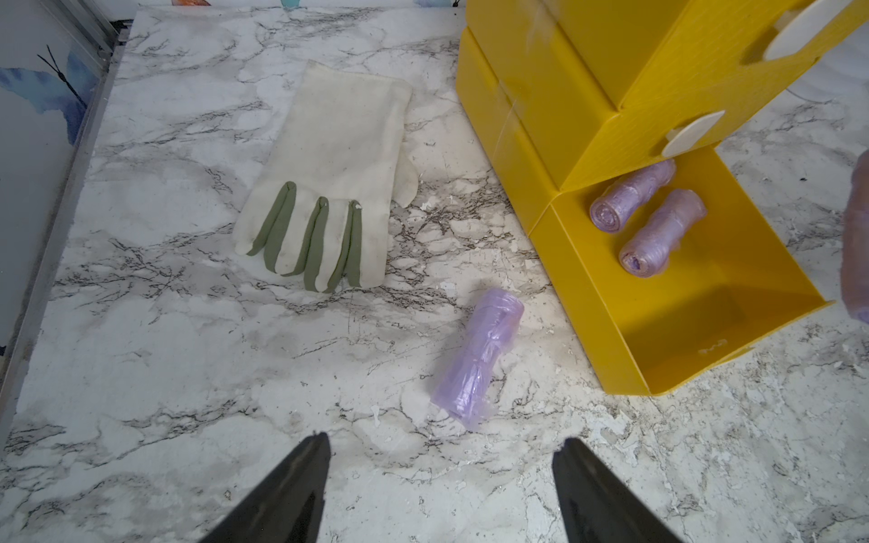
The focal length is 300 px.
After rotating the image a quarter turn to the left, would the purple roll near column 493, row 325 sit below or above the pale glove near column 315, row 213?
[A] above
[B] below
[A]
If the image were flipped horizontally, which would be further left, the pale glove near column 315, row 213 or the purple roll near column 493, row 325?
[A] the pale glove
[B] the purple roll
[B]
If objects in the photo were listed from top to bottom, which of the purple roll near column 493, row 325 or the pale glove near column 315, row 213 would come later?
[A] the purple roll
[B] the pale glove
[A]
